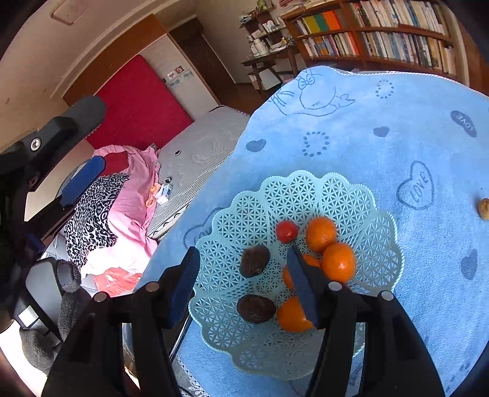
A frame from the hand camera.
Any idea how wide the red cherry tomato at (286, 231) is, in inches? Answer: Approximately 1.1 in.
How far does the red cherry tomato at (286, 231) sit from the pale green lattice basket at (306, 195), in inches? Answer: Approximately 2.0 in.
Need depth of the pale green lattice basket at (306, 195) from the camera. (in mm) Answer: Approximately 223 mm.
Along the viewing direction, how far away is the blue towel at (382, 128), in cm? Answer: Approximately 24.0 cm.
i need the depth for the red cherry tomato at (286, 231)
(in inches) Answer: Approximately 8.5 in.
